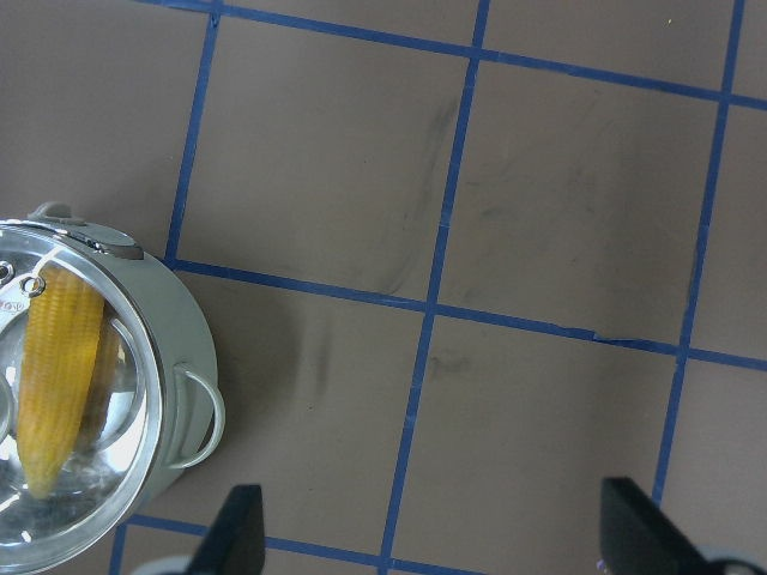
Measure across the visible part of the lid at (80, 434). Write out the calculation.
True size ≈ 21.1 cm
Endpoints: (80, 249), (80, 550)
Size in the image = 550 - 249 = 301 px
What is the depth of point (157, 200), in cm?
50.8
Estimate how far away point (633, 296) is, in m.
0.510
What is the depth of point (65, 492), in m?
0.420
